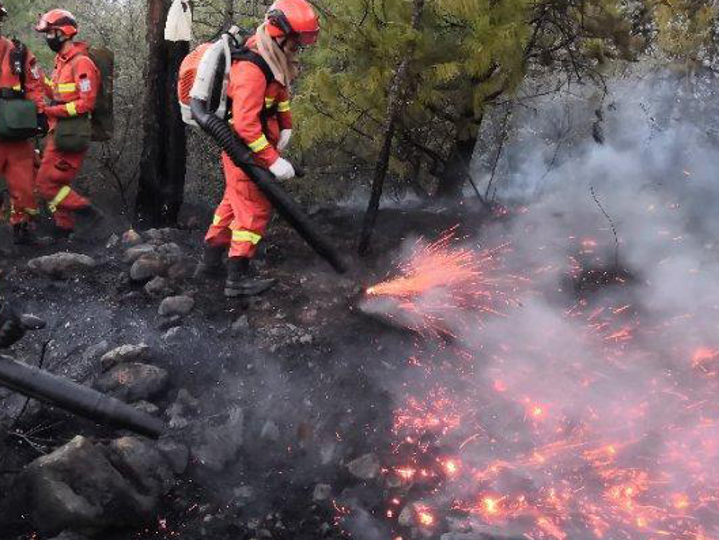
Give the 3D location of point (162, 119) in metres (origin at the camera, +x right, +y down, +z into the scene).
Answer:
(-2.16, -1.66, 7.24)

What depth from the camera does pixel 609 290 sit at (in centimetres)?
647

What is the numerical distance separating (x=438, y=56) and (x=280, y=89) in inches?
59.6

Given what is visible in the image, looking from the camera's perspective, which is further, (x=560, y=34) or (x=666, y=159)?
(x=666, y=159)

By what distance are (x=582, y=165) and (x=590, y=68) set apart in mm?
4895

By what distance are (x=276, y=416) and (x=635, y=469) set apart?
2381 mm

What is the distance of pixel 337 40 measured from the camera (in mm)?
6187

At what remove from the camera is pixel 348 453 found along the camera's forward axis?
15.0 ft

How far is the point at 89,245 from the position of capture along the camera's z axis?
7.11m

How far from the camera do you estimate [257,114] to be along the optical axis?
5232 millimetres

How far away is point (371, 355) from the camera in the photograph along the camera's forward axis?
17.5 feet

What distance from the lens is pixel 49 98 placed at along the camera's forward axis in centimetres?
674

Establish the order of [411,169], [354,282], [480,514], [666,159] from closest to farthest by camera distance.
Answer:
1. [480,514]
2. [354,282]
3. [411,169]
4. [666,159]

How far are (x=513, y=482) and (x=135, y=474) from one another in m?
2.33

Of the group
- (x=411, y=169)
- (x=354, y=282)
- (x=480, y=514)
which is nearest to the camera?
(x=480, y=514)

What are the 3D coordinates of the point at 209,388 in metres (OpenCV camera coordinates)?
(-1.12, 0.88, 5.03)

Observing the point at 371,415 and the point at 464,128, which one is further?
the point at 464,128

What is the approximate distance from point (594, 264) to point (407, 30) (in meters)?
2.98

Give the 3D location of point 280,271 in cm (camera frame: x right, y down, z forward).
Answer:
(-76, 1, 646)

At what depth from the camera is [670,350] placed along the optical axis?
18.9 ft

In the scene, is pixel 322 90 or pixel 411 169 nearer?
pixel 322 90

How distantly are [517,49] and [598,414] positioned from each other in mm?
3204

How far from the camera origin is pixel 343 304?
589 centimetres
